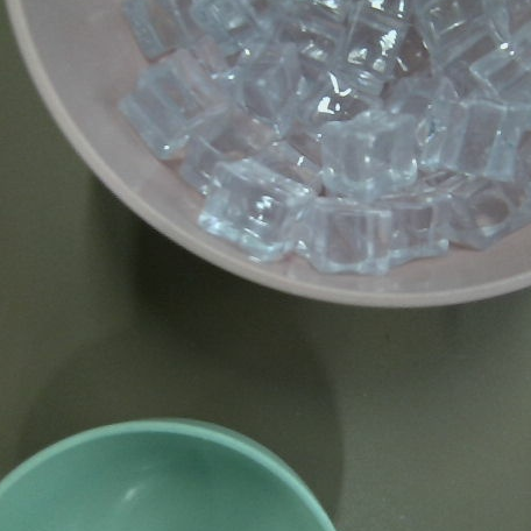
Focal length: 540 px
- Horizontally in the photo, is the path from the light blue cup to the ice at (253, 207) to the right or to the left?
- Right
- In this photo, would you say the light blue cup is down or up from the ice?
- Down
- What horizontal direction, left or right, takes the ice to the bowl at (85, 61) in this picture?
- Left
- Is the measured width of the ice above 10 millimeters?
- Yes
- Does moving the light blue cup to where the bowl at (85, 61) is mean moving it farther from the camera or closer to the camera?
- Closer
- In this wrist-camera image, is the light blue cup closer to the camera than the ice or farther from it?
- Farther
